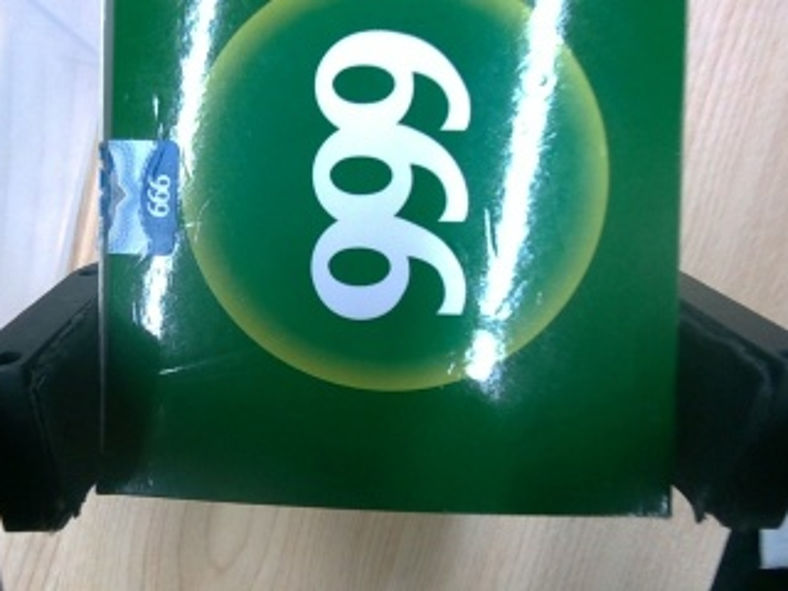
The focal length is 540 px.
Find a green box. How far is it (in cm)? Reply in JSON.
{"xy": [390, 163], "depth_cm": 7.1}
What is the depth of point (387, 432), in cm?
7.3
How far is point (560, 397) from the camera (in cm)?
7.2
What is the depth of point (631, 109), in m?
0.069
